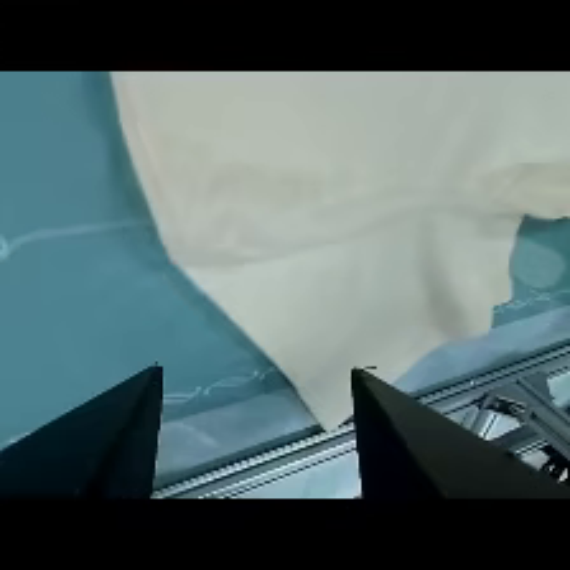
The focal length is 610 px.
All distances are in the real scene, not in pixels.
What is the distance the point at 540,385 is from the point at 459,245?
0.220 m

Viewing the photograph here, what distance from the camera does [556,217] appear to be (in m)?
0.431

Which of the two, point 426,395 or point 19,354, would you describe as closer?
point 19,354

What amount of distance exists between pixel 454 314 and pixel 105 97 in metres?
0.293

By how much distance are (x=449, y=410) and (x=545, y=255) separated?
144 millimetres

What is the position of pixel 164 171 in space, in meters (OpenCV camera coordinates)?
(-0.041, -0.050, 0.249)

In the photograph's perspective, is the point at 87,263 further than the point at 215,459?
No

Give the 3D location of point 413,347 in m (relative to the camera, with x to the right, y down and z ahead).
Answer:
(0.103, 0.036, 0.424)

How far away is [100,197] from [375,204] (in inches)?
5.94

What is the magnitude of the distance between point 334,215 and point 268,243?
0.132ft

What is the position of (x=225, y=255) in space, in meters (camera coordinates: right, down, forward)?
(-0.019, -0.018, 0.289)

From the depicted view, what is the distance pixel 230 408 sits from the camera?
0.356 m

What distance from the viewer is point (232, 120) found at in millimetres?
254

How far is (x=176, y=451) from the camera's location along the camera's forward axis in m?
0.354

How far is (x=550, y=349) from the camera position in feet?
1.821

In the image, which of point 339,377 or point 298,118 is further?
point 339,377

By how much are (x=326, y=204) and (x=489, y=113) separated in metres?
0.112

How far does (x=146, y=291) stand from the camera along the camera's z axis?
0.906ft

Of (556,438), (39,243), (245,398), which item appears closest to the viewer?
(39,243)

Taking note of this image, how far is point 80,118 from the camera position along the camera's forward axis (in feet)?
0.721

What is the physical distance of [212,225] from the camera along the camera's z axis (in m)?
0.276

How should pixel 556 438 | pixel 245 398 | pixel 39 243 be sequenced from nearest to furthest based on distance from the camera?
pixel 39 243
pixel 245 398
pixel 556 438

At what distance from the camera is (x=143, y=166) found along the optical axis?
243 millimetres
